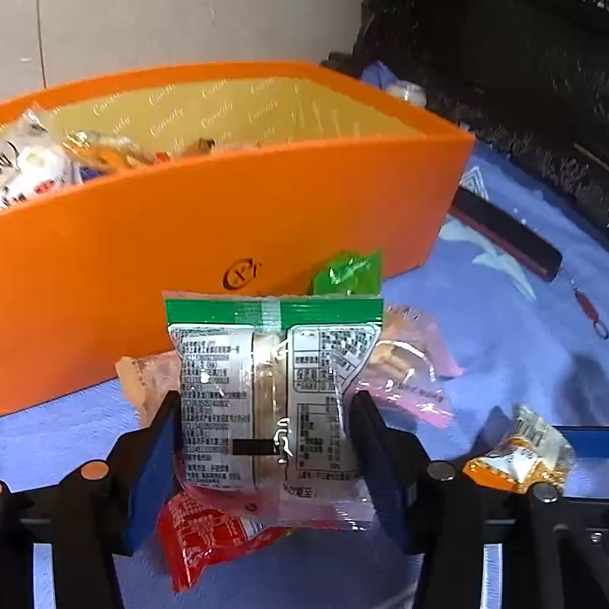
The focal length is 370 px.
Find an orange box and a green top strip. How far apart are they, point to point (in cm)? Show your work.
Orange box: at (26, 301), depth ≈ 12.9 cm
Green top strip: at (351, 309), depth ≈ 11.3 cm
Offset in the image plane ≈ 12.5 cm
Depth offset = 12.9 − 11.3 = 1.6 cm
Distance = √(offset in the image plane² + depth offset²) = √(12.5² + 1.6²) = 12.6 cm
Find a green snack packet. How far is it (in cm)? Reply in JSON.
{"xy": [351, 274], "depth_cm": 19.0}
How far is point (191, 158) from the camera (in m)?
0.130
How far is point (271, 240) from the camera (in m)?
0.178
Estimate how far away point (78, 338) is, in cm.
15.8
